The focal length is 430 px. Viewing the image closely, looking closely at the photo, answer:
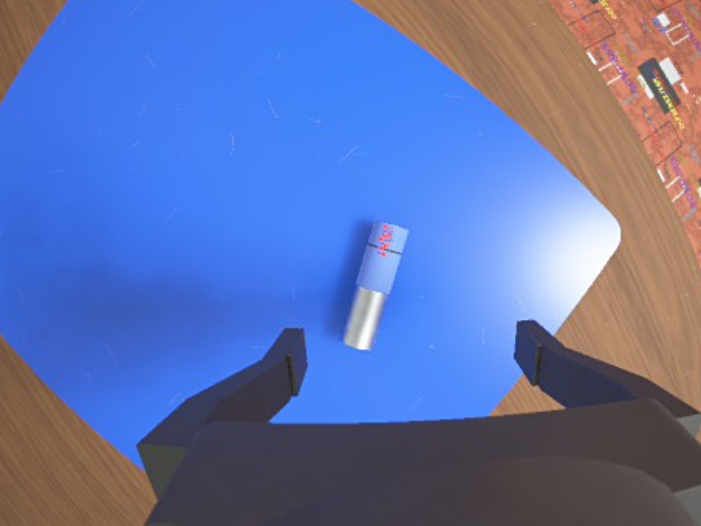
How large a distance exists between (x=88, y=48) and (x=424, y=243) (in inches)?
9.96

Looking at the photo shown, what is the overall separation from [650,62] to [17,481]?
1465mm

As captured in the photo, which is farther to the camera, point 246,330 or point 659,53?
point 659,53

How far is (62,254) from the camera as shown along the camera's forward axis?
0.766 feet

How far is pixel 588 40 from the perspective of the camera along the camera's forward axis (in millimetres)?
884

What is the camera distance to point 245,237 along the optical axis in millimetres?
229

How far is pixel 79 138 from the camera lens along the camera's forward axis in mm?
228

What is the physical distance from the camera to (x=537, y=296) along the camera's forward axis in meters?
0.226

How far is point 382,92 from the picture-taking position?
221 millimetres

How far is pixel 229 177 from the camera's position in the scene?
22.7 centimetres

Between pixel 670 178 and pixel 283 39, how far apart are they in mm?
1124

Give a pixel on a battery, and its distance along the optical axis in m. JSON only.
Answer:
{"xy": [373, 285], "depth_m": 0.210}

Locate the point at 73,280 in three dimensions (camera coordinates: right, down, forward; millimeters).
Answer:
(-178, 8, 234)

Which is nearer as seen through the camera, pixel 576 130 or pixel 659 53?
pixel 576 130

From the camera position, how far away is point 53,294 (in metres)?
0.236

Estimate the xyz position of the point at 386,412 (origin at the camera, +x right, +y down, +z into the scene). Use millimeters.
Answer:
(20, 86, 234)

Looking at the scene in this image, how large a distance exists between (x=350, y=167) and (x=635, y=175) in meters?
0.175
